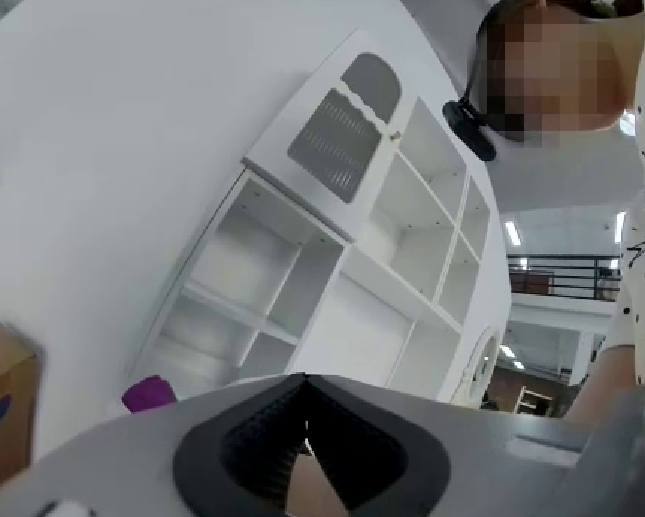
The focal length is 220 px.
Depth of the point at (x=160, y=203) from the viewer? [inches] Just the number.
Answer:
19.2
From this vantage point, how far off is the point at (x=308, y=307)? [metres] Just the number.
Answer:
0.491
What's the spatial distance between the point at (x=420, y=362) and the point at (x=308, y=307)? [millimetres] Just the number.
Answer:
698
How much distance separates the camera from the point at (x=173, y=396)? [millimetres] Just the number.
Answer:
248
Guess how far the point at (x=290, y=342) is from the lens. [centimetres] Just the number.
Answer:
43.7
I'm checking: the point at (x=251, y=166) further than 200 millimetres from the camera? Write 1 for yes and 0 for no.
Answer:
1
